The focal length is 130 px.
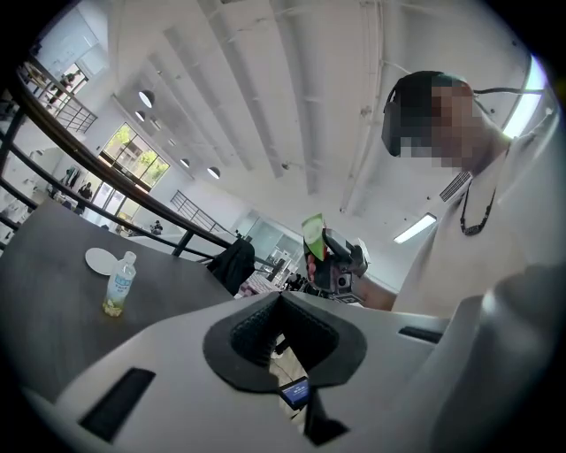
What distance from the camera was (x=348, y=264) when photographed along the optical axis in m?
0.28

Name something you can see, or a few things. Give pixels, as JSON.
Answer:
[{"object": "plastic drink bottle", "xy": [119, 284]}, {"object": "small white plate", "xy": [99, 260]}]

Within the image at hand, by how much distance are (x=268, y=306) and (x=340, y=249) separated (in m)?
0.22

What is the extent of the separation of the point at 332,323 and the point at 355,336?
15 millimetres

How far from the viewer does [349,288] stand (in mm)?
250

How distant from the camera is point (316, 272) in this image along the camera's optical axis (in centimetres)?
29.4

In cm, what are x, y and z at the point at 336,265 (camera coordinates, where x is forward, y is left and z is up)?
(28.4, -12.2, -8.9)

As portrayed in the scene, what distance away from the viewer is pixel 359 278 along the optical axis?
0.918 ft

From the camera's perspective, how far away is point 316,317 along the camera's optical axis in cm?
6.8

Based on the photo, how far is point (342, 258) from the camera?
0.902 ft

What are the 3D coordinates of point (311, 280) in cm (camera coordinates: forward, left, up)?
(28.9, -6.7, -12.2)

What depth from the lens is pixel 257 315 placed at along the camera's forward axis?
0.242 feet

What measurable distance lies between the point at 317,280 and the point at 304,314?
9.30 inches

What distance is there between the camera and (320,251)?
0.827 feet

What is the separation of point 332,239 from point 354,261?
0.289 ft
